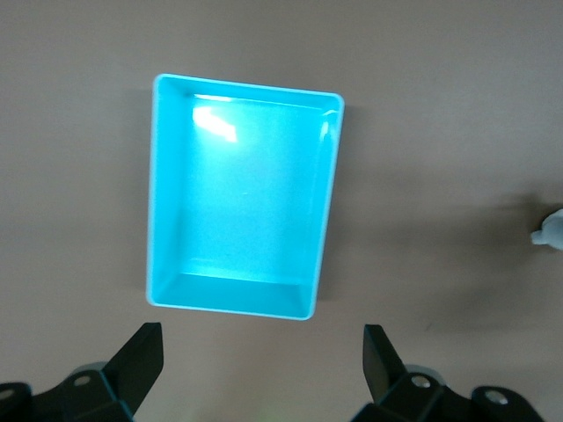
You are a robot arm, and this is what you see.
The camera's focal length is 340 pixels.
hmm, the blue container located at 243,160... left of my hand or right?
left
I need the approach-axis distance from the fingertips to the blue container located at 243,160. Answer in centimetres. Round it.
40
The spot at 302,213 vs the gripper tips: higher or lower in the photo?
higher
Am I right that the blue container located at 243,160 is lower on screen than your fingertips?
no
